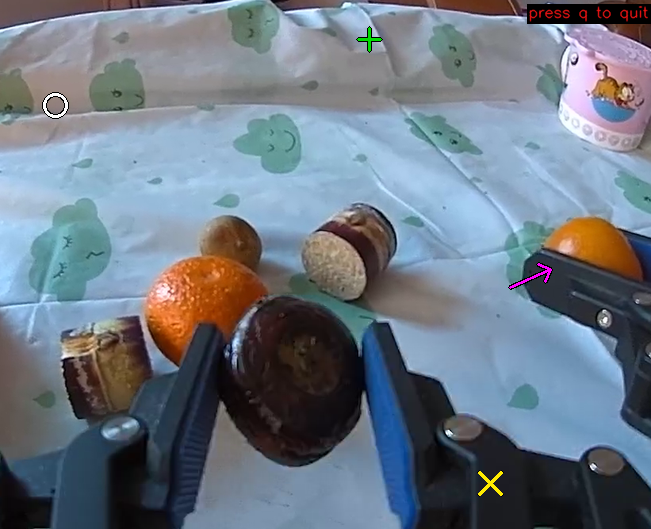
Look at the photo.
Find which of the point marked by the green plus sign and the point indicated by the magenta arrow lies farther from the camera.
The point marked by the green plus sign

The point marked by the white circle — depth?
~31.5 cm

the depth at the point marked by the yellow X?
~6.9 cm

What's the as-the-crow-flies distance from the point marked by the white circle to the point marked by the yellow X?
~37.2 cm

